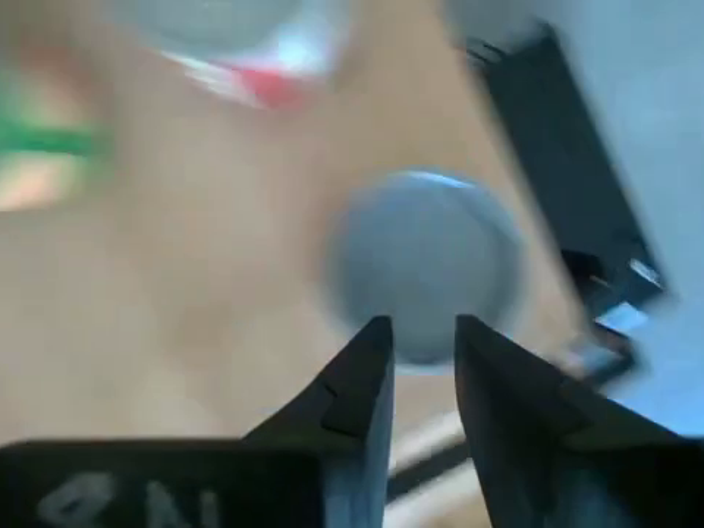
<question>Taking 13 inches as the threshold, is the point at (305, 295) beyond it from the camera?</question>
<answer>no</answer>
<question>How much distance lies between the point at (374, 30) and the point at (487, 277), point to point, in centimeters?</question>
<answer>9.8 centimeters</answer>
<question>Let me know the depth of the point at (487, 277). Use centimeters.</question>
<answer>17.7 centimeters</answer>
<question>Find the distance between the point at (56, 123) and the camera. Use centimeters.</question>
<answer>16.0 centimeters</answer>
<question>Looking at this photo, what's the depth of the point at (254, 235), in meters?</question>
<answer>0.170 meters</answer>
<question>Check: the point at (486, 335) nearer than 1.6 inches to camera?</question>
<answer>no</answer>
